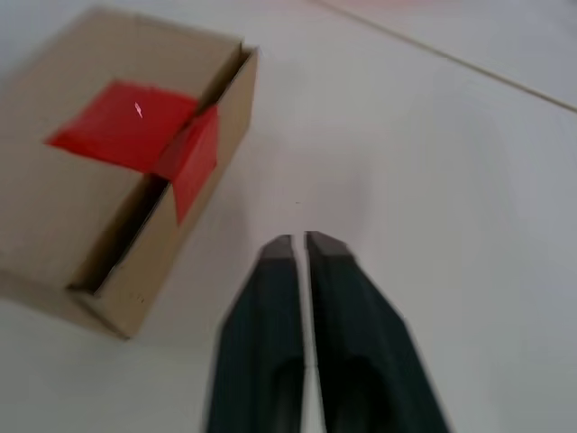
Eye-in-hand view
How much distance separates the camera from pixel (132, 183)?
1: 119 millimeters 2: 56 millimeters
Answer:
1: 119 millimeters
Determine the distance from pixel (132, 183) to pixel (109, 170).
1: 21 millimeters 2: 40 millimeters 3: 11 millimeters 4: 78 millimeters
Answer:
3: 11 millimeters
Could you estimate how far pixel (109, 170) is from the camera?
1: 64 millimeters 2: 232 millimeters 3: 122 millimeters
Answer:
3: 122 millimeters
